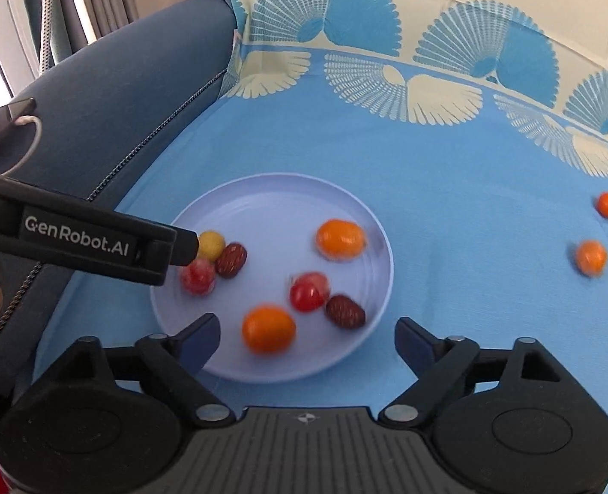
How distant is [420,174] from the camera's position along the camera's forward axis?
13.42 inches

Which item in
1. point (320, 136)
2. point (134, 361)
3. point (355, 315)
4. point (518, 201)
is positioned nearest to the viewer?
point (134, 361)

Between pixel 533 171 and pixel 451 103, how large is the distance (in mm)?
171

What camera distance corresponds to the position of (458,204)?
31.2 cm

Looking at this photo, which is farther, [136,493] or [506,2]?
[506,2]

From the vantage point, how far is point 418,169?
0.346m

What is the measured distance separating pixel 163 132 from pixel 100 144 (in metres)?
0.105

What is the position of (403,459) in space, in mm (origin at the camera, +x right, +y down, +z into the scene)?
(17, 36, 44)

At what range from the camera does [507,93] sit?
0.431 meters

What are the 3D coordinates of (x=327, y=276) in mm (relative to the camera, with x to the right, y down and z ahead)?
(19, 24, 262)

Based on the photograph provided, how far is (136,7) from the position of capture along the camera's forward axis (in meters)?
0.668

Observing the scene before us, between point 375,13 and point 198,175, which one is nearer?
point 198,175

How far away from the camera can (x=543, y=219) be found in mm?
291

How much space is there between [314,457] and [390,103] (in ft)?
1.567

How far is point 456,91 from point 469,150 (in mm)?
156

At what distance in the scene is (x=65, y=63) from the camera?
27.6 cm

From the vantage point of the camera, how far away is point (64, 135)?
23.6 cm

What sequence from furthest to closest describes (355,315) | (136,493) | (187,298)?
(187,298) > (355,315) > (136,493)

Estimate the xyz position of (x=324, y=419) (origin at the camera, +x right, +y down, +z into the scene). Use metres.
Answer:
(0.004, 0.034, 0.057)

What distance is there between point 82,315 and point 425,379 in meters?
0.288

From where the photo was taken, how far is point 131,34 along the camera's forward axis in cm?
33.3

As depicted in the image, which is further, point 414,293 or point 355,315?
point 414,293

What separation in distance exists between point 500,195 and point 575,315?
162 millimetres
